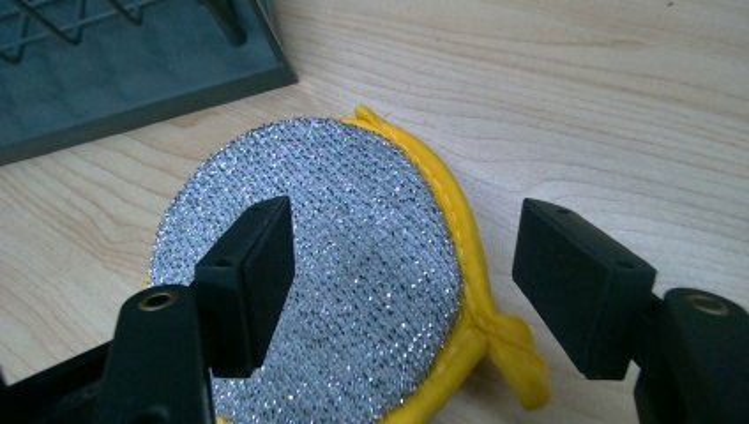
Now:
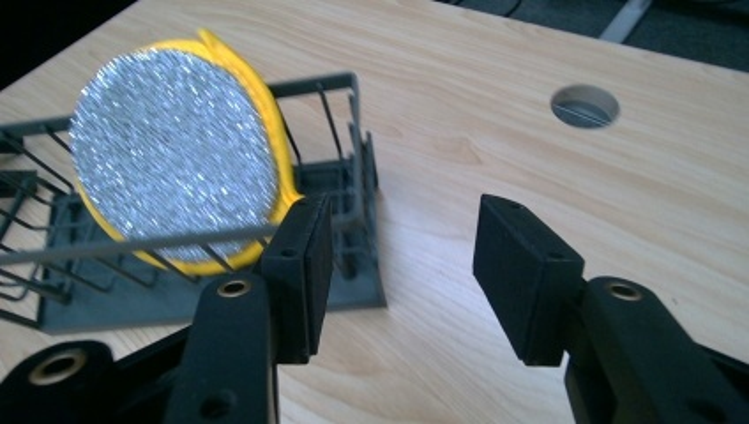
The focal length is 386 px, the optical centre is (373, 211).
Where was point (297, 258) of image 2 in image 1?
on the gripper
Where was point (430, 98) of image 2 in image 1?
out of view
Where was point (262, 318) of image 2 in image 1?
on the gripper
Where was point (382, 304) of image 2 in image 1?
[292, 79]
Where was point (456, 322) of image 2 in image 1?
[389, 84]
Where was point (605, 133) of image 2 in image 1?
out of view
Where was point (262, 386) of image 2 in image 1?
on the gripper
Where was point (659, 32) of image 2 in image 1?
out of view
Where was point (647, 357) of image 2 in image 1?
on the gripper
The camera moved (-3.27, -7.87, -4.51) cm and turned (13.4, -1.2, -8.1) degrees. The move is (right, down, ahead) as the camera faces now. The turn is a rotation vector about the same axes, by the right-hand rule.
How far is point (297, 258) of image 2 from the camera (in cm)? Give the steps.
Same point in image 1: it moves with the camera, so can't triangulate
Depth by eye ≈ 7.3 cm
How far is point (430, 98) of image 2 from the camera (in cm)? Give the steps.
Same point in image 1: out of view, so can't triangulate
Depth by eye ≈ 33.0 cm
